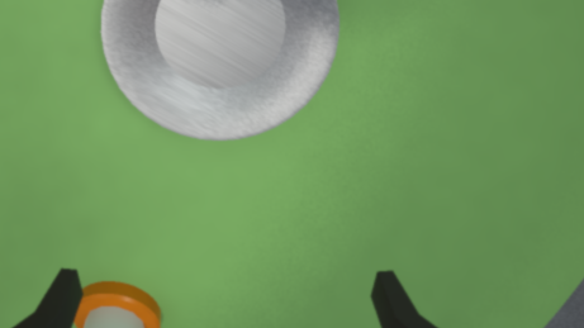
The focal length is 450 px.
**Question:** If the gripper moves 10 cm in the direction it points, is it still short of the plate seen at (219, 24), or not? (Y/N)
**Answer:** Y.

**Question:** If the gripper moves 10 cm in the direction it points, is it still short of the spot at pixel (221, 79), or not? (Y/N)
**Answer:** Y.

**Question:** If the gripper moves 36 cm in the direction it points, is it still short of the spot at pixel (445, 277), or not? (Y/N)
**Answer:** N.

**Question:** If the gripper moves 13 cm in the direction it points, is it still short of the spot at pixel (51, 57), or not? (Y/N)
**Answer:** Y.

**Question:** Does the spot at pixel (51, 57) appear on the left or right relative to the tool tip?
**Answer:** Left, no doubt.

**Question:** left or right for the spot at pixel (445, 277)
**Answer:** It's right for the spot at pixel (445, 277).

